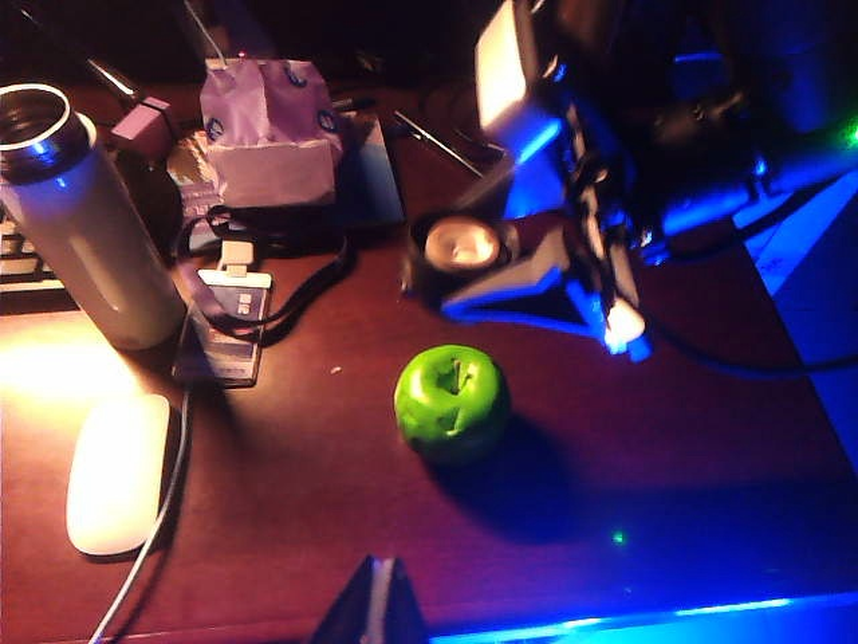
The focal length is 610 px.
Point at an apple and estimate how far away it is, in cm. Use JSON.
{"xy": [452, 400], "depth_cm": 39.5}
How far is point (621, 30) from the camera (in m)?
0.624
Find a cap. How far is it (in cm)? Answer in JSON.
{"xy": [459, 247], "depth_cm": 32.8}
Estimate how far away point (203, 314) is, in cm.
49.8
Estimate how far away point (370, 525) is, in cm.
41.7
